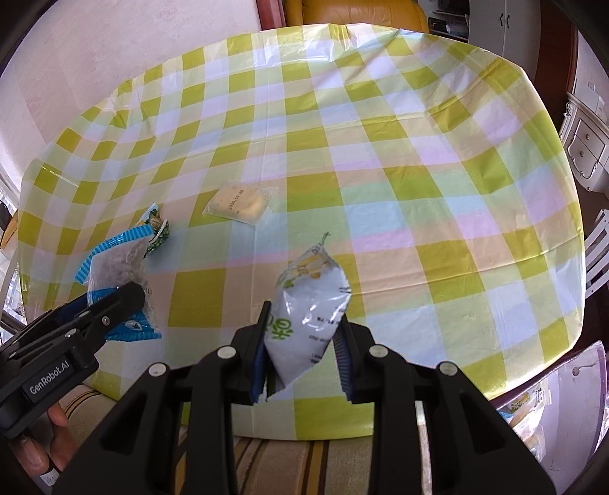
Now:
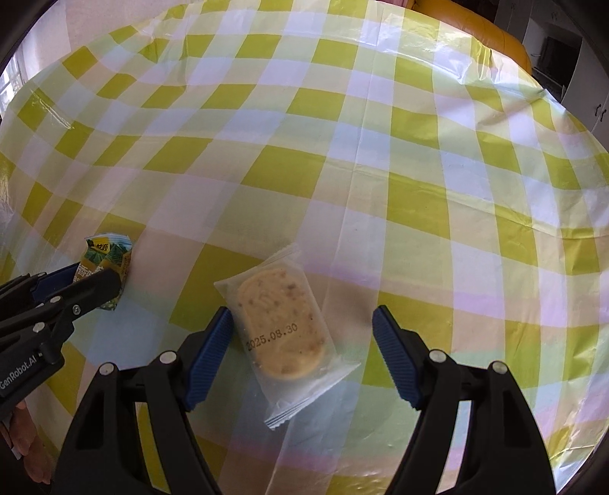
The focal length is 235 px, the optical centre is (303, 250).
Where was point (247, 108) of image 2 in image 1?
[200, 135]
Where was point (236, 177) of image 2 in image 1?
[206, 166]
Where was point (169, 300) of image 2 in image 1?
[186, 222]
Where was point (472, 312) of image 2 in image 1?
[351, 170]
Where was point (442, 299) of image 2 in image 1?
[326, 170]
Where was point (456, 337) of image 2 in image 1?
[342, 182]
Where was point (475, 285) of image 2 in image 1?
[350, 159]
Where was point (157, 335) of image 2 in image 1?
[183, 237]
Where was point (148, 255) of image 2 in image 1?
[169, 213]
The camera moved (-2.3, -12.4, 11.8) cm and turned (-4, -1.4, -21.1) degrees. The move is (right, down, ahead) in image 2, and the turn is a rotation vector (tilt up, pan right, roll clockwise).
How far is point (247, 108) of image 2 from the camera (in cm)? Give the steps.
In image 1: (200, 135)
Lens distortion: too large to triangulate
Depth ≈ 22.3 cm
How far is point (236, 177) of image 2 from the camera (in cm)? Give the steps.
In image 1: (206, 166)
Lens distortion: too large to triangulate
Depth ≈ 17.4 cm
